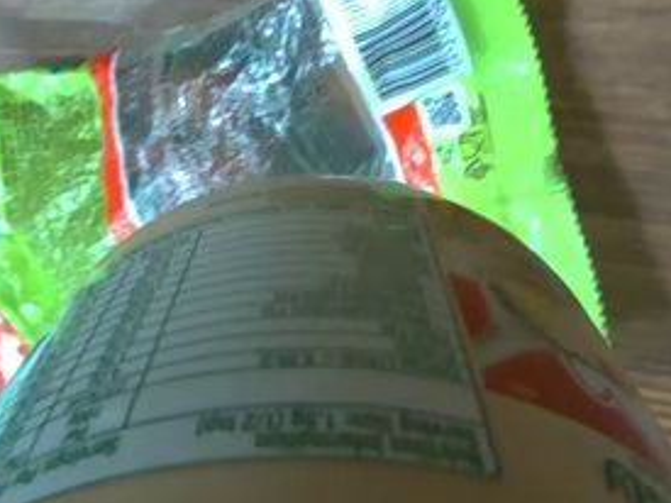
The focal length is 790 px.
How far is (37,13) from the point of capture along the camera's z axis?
220 millimetres

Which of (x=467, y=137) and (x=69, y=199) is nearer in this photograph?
(x=467, y=137)

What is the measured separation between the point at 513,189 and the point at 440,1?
0.049 metres

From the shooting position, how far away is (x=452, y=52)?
169 mm

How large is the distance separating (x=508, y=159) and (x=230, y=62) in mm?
67

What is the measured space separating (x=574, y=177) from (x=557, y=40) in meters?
0.035

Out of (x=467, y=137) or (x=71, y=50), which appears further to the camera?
(x=71, y=50)

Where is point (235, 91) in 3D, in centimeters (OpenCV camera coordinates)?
(-2.3, -3.6, 17.8)

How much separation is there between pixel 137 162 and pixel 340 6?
0.069 metres

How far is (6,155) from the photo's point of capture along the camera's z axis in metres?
0.214

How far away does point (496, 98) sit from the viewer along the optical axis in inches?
6.98

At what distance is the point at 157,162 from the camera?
0.196 m

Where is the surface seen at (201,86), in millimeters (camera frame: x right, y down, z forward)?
(-31, -38, 183)

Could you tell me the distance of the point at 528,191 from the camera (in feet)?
0.603

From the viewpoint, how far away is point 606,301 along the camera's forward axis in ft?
0.701

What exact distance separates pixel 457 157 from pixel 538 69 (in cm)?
2.6

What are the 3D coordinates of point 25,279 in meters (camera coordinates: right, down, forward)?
(-0.092, 0.008, 0.232)

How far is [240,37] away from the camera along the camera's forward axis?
0.175 metres

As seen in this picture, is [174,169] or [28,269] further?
[28,269]

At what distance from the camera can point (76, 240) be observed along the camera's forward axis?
0.216 m

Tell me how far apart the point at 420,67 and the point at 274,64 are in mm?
32
